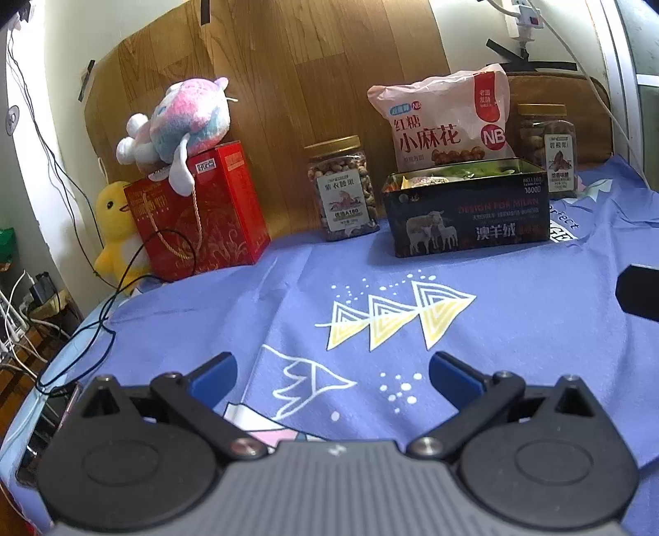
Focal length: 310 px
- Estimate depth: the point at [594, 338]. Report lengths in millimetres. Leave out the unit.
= 174
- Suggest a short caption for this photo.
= A gripper faces packaged snacks and plush toys on a patterned blue cloth.
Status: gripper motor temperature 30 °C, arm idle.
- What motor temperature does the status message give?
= The status message gives a gripper motor temperature of 30 °C.
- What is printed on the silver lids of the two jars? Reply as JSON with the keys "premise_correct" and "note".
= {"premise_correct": false, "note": "The two jars have gold lids, not silver ones, and no print can be made out on them."}
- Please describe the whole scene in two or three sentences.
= A gripper with two dark jaws faces a surface covered by a blue patterned cloth. Along the back are soft toys, a red box, two jars with gold lids, a pink and white bag and a dark box. Black cables hang and loop on the left, and a curved wooden panel stands behind the items.
